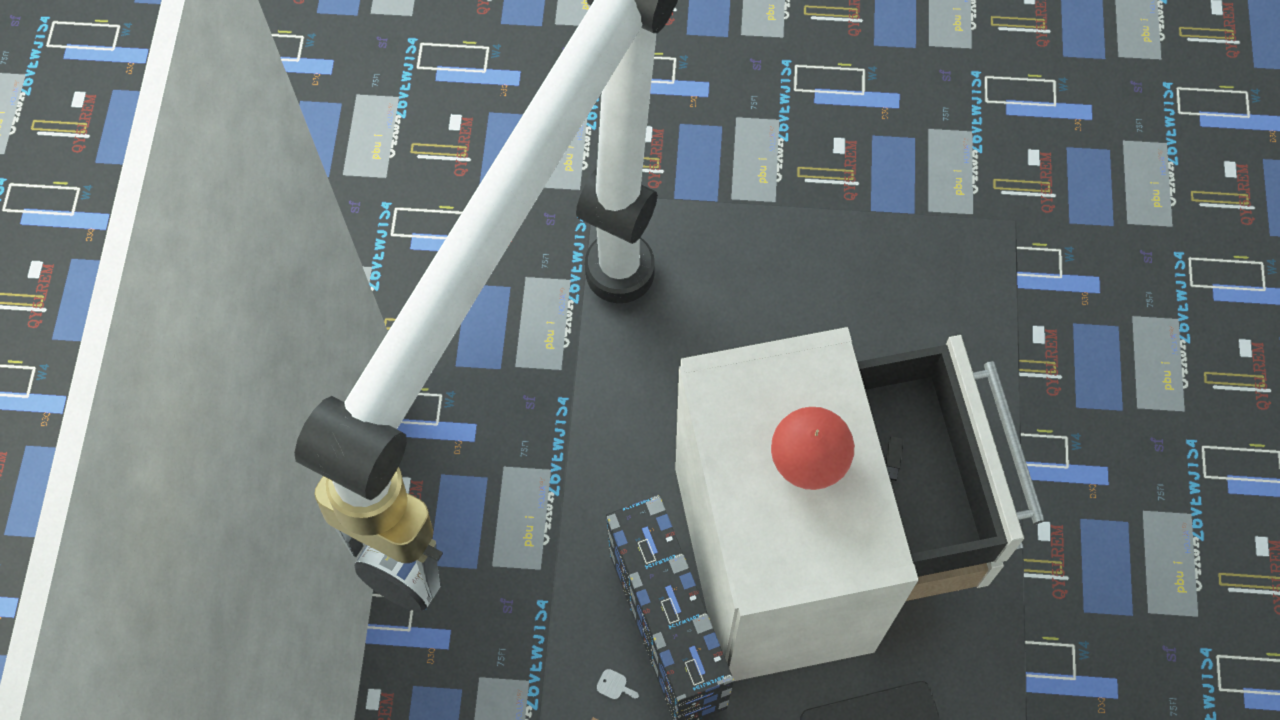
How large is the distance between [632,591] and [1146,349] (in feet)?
4.257

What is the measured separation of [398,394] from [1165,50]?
6.452 feet

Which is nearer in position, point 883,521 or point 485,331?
point 883,521

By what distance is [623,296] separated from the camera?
1.824 meters

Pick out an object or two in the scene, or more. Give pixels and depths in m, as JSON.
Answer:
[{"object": "can", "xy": [393, 579], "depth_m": 1.516}]

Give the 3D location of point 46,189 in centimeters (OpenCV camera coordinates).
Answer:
(-103.0, -29.6, 267.7)

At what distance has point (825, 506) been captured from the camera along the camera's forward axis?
142.7cm

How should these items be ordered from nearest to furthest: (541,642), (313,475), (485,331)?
(313,475)
(541,642)
(485,331)

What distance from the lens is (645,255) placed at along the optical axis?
6.008 ft

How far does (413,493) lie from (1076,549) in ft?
3.434

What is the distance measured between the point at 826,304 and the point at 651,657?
0.481m

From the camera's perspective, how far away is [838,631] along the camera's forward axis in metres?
1.538

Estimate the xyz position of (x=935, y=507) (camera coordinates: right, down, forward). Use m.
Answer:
(0.292, 0.146, 1.523)

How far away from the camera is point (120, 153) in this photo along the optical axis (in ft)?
8.870

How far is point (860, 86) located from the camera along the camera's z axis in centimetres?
274.4

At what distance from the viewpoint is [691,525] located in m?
1.689

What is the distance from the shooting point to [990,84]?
2.743 metres

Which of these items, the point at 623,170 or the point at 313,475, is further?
the point at 313,475
